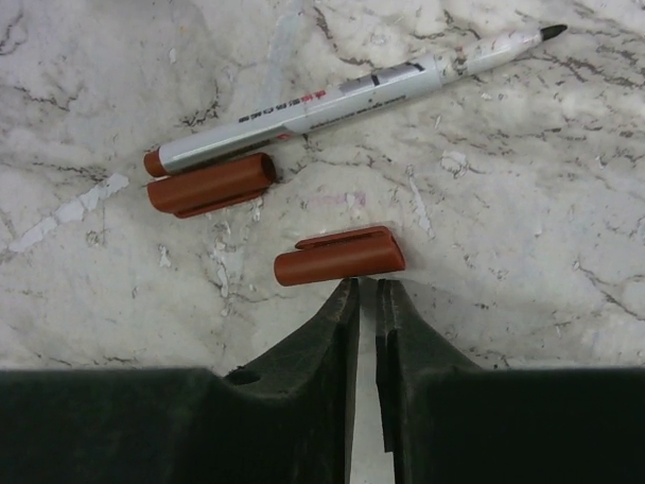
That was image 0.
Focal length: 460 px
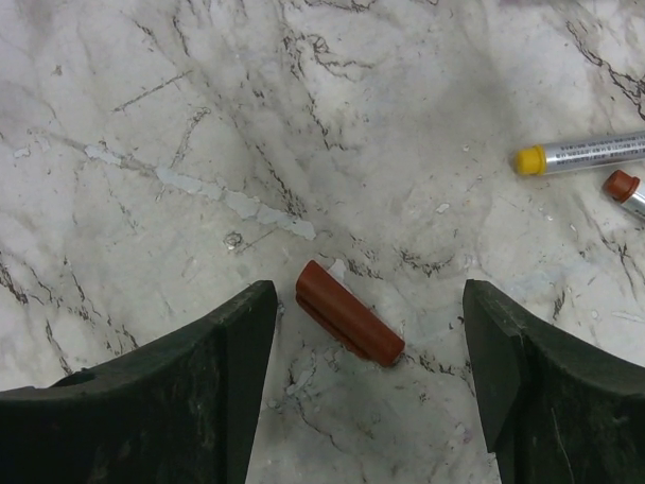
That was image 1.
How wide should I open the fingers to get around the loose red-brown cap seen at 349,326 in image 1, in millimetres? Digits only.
15
